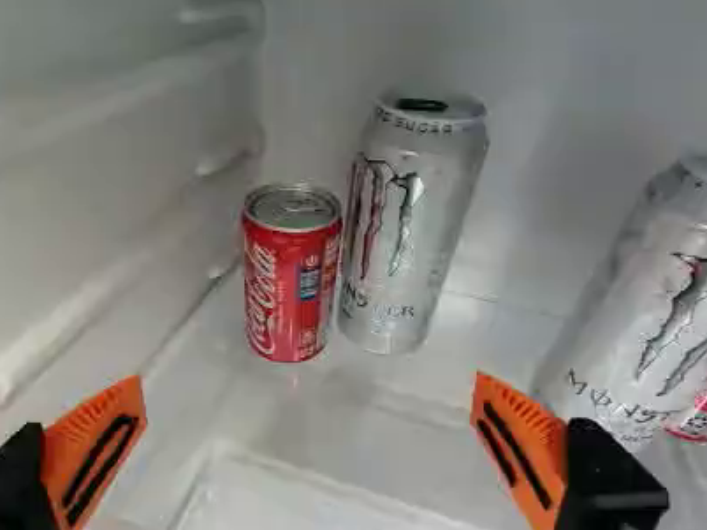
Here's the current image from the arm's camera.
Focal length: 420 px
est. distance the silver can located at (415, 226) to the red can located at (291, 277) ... 7.0 cm
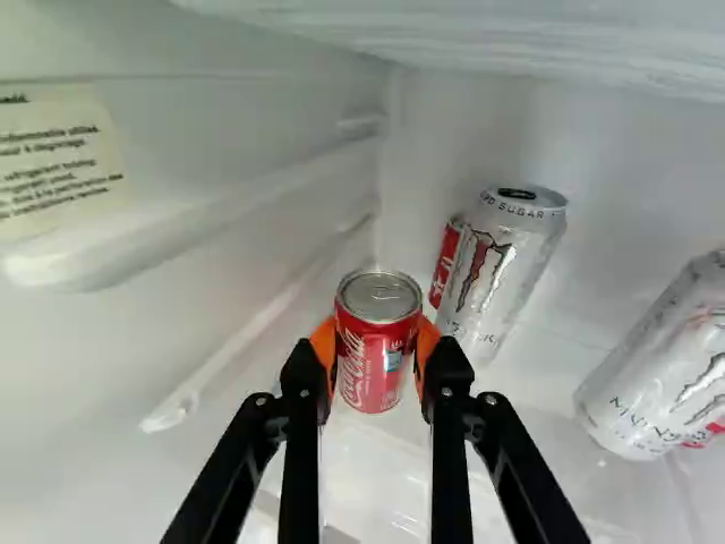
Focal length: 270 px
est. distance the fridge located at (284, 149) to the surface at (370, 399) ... 16.3 cm
